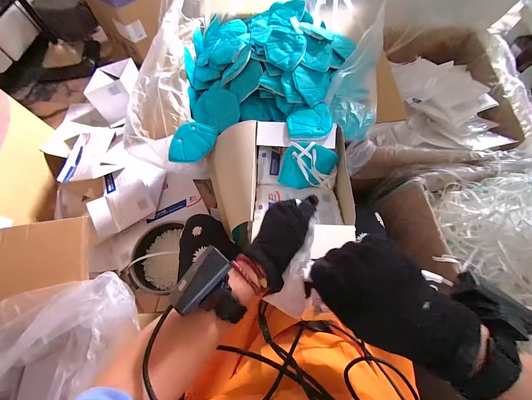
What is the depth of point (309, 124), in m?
0.533
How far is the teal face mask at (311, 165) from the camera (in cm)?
52.8
